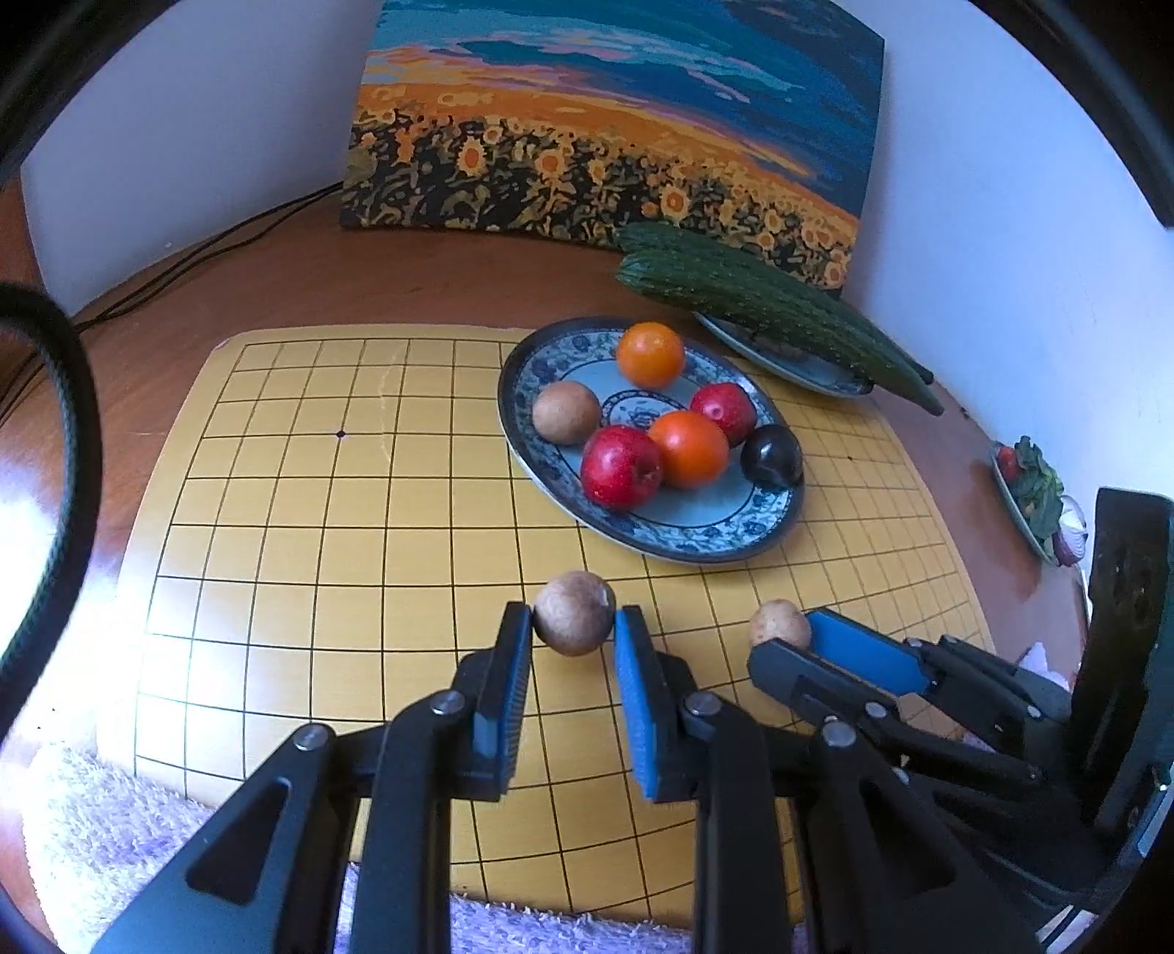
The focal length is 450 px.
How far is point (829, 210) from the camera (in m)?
0.328
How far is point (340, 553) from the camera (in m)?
0.141
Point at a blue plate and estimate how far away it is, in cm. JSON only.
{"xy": [723, 521], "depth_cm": 18.2}
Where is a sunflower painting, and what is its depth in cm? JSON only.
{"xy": [605, 114], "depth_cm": 26.2}
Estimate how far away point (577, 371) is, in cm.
21.6
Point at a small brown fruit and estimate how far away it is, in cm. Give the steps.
Location: (577, 604)
Edges: (574, 570), (574, 656)
Size in the image = 656 − 570 = 86 px
Real size ≈ 2.4 cm
Depth = focal length × real size / size in the image = 450 × 2.4 / 86 = 12.6 cm
